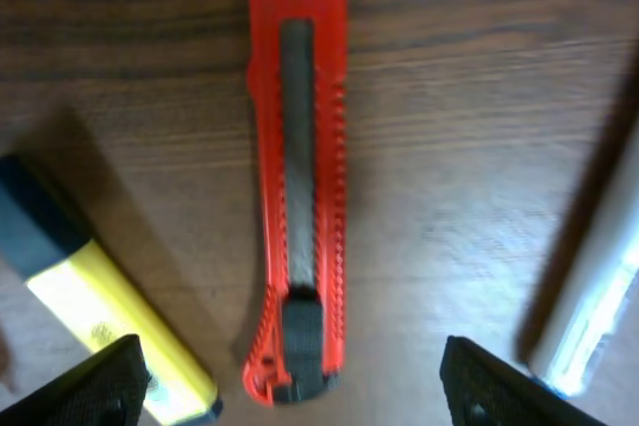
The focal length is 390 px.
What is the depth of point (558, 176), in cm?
11.6
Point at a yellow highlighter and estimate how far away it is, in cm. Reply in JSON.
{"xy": [99, 302], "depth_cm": 12.3}
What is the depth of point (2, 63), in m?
0.110
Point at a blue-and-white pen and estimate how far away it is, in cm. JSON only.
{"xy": [609, 262], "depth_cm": 11.3}
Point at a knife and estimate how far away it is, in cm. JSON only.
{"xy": [298, 202], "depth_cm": 11.4}
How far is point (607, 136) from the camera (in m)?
0.110
